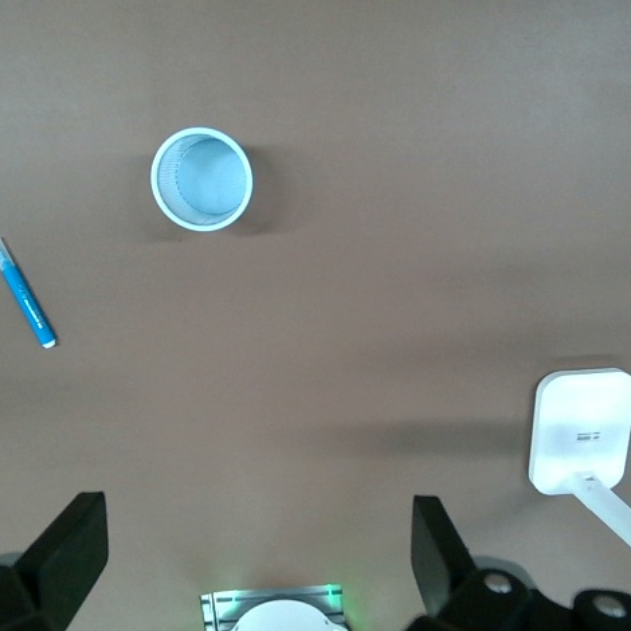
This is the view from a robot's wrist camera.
| depth at the cup located at (203, 179) | 0.55m |
| left-right and up-down from the gripper's centerline to the cup located at (203, 179) | 0.09m left / 0.16m up |
